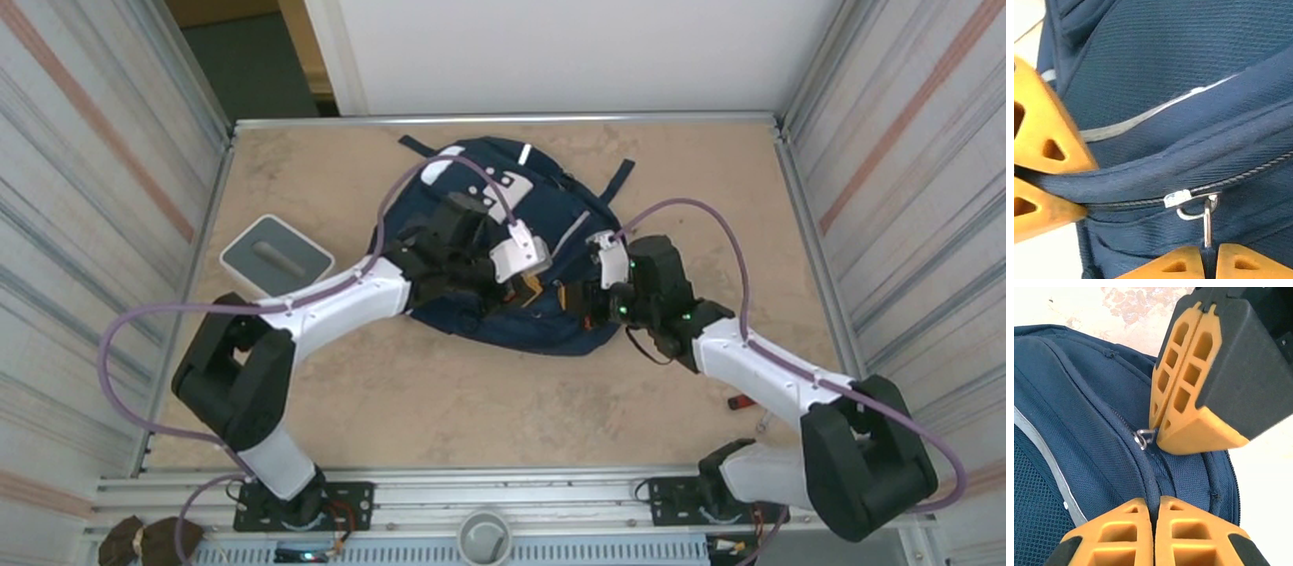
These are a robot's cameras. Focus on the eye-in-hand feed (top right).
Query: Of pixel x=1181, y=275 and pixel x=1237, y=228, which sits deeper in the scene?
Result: pixel x=1237, y=228
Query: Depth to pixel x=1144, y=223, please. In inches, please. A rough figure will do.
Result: 4 inches
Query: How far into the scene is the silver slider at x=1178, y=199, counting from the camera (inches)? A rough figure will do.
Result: 4 inches
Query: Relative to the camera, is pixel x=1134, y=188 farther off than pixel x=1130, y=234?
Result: no
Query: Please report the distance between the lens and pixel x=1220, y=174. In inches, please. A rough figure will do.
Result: 4 inches
